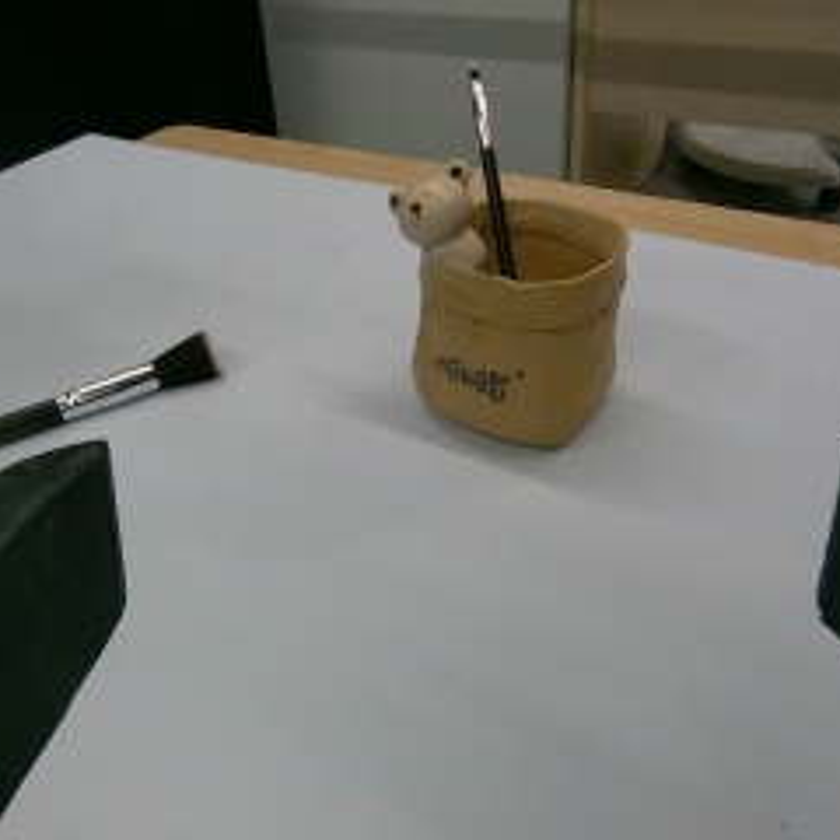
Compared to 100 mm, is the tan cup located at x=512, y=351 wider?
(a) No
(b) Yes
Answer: a
